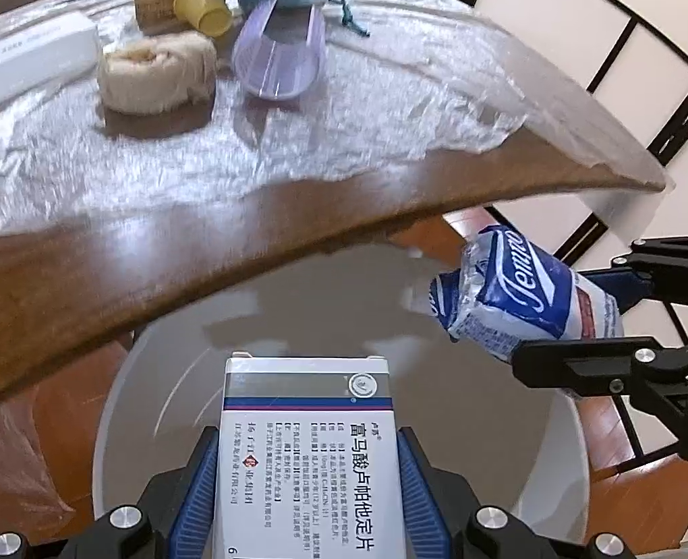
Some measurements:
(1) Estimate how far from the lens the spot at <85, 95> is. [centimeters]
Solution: 17 cm
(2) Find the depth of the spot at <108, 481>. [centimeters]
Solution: 15 cm
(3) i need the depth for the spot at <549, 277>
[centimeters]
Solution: 14 cm
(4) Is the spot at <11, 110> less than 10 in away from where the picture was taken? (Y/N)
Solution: Y
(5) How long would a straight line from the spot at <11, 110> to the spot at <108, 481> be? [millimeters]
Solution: 197 mm
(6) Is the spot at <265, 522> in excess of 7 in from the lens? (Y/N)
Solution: N
